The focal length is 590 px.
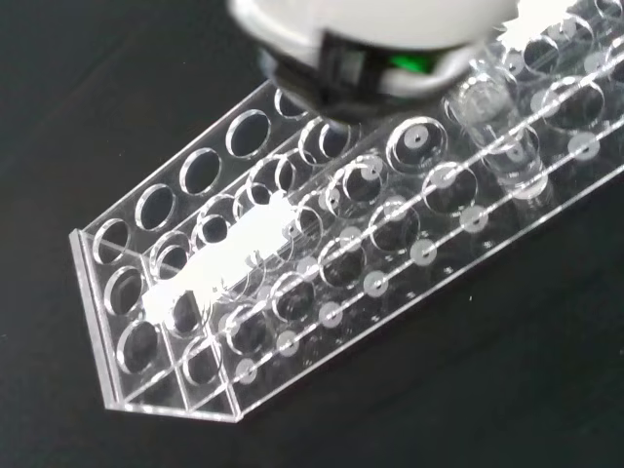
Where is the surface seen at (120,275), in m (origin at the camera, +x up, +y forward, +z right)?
(-0.016, 0.239, -0.078)

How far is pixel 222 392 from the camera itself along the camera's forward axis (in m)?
0.266

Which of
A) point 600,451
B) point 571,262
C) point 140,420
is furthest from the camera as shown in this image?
point 140,420

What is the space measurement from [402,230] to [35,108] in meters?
0.313

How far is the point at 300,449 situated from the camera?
248mm

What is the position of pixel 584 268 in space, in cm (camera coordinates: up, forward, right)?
(-1.2, 21.7, 9.7)

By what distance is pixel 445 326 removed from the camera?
23.5 cm

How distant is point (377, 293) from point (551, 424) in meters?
0.080

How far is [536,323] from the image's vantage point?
219mm

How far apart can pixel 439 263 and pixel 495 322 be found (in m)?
0.032

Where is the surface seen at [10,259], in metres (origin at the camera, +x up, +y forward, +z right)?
(-0.016, 0.389, -0.197)

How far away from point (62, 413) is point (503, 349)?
235 mm

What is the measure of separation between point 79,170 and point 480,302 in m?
0.272

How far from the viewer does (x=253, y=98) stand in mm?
225

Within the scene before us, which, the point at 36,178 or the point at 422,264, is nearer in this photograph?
the point at 422,264

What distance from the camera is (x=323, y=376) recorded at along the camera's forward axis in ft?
0.831

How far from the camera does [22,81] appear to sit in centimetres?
45.2

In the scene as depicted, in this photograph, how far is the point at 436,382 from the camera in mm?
230

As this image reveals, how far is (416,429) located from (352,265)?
0.070 metres

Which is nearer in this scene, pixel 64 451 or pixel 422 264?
pixel 422 264

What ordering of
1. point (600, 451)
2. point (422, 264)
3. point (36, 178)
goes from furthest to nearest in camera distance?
point (36, 178) → point (422, 264) → point (600, 451)

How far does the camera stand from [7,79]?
1.523 feet

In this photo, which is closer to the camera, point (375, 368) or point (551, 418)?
point (551, 418)
